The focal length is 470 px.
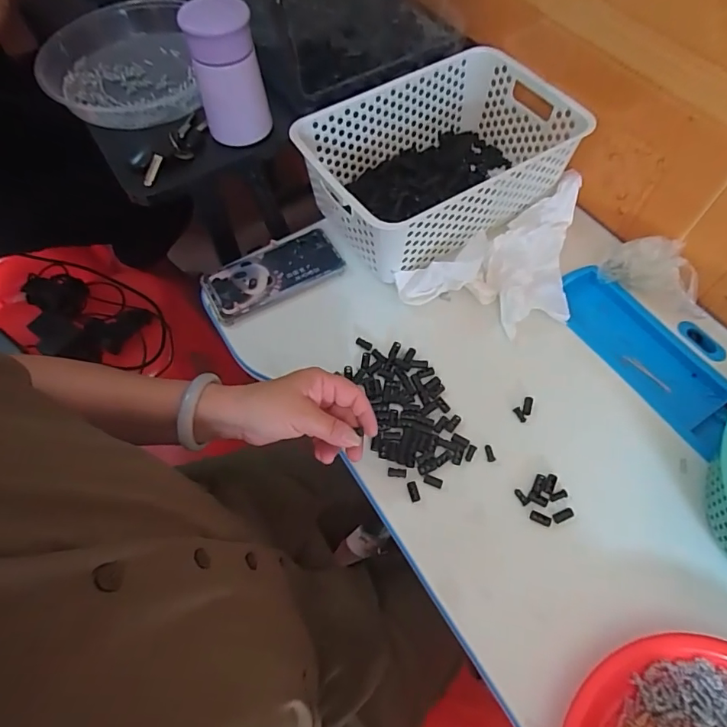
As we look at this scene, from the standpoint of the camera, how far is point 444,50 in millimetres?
645

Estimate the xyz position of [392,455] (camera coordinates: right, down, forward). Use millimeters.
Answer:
(30, 93, 478)

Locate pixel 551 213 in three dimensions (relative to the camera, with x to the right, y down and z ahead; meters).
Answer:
(0.240, -0.191, 0.604)

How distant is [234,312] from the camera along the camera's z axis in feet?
1.843

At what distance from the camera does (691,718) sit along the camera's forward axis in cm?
36.5

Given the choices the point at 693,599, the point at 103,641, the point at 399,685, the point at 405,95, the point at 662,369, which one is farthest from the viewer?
the point at 405,95

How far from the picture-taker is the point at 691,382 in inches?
20.70

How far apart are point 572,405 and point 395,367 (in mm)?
189

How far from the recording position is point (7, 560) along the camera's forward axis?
19.9 cm

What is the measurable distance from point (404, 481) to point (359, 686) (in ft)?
0.642

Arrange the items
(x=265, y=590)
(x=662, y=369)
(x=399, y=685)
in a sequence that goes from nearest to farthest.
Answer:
(x=265, y=590) → (x=399, y=685) → (x=662, y=369)

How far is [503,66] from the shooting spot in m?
0.631

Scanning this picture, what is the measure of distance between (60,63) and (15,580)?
737 millimetres

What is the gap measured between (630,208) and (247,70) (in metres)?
0.479

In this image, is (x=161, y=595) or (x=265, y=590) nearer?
(x=161, y=595)

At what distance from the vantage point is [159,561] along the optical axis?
269 mm

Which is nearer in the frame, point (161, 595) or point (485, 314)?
point (161, 595)

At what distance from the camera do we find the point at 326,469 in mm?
589

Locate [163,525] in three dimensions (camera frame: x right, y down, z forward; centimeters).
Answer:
(-12.4, 10.0, 29.2)

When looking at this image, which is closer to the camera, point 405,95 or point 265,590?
point 265,590

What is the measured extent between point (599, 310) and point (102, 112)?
65.4 cm

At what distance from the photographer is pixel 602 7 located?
51.0cm

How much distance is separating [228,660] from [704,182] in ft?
1.963
